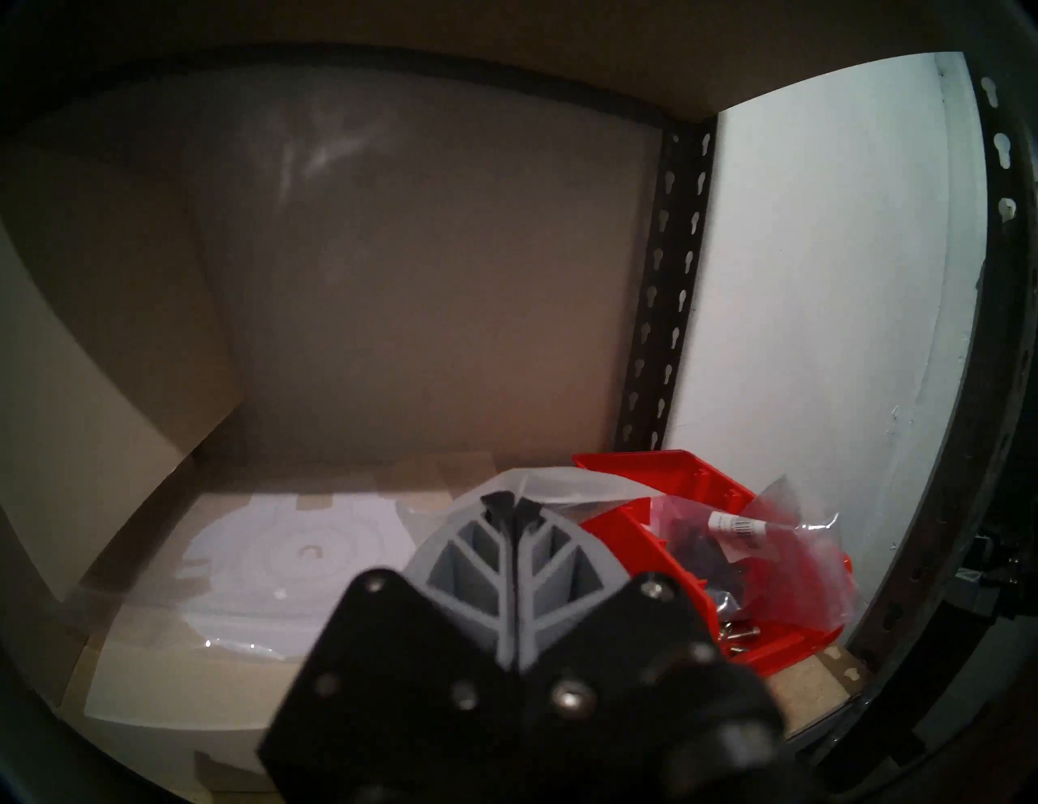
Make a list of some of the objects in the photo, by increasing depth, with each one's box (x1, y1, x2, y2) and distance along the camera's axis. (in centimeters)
1. metal screw: [550, 679, 596, 720], 5.2 cm
2. metal screw: [314, 672, 340, 698], 5.3 cm
3. metal screw: [450, 680, 479, 711], 5.3 cm
4. metal screw: [640, 579, 674, 602], 7.5 cm
5. cardboard box: [58, 454, 496, 792], 10.9 cm
6. clear plastic bag: [651, 477, 858, 632], 18.9 cm
7. metal screw: [721, 624, 761, 642], 20.9 cm
8. red plastic bin: [573, 450, 842, 677], 21.2 cm

